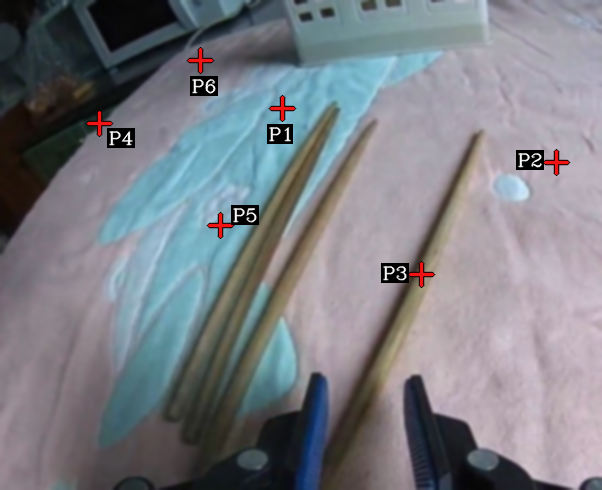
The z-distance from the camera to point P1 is 32.0 centimetres.
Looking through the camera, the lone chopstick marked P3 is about 16.7 centimetres away.
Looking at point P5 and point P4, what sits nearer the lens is point P5.
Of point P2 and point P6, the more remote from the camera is point P6.
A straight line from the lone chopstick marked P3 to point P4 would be 97.9 centimetres long.
